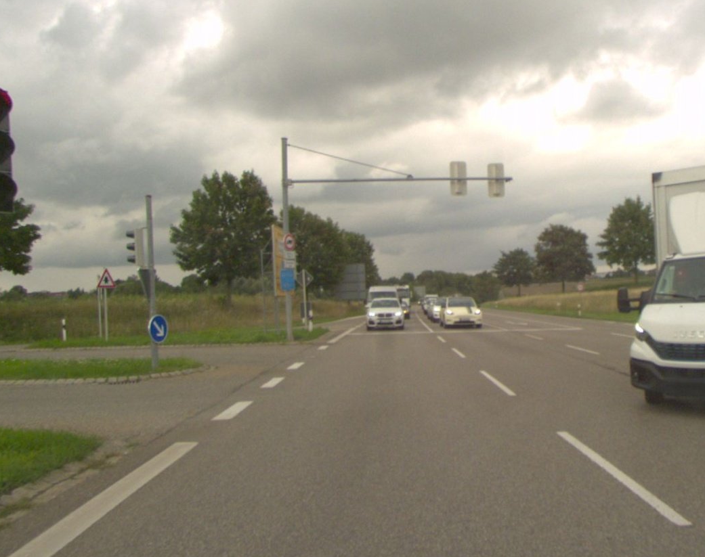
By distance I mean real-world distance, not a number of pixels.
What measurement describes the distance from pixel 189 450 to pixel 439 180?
1804cm

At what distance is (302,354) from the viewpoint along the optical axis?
63.1 ft

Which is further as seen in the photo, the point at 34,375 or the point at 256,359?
the point at 256,359

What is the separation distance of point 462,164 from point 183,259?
1201 inches

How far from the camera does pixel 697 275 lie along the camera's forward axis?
923 cm

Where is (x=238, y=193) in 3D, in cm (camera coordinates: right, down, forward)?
(-764, -608, 4713)

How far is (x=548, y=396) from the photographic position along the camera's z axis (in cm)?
957

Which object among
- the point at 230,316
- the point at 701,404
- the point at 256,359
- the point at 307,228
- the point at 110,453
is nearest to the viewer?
the point at 110,453

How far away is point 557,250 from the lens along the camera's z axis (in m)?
75.6

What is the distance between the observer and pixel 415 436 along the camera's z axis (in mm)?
7285

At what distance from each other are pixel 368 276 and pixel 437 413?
61223 mm

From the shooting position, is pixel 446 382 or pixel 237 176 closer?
pixel 446 382

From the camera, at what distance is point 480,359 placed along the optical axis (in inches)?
621

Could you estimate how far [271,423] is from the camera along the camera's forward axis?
8615 millimetres

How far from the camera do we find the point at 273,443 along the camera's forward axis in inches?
291

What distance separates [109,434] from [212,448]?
1.90 meters

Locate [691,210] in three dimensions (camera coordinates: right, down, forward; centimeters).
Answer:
(553, -112, 924)

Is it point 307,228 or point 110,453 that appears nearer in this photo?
point 110,453

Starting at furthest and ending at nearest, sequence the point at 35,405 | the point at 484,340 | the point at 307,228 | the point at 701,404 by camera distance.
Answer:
the point at 307,228, the point at 484,340, the point at 35,405, the point at 701,404

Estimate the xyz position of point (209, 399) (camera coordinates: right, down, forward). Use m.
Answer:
(-2.27, 2.07, 10.94)

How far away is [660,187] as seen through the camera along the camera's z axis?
9648mm

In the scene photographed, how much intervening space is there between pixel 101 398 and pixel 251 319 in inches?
1324

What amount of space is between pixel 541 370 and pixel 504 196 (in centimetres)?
1221
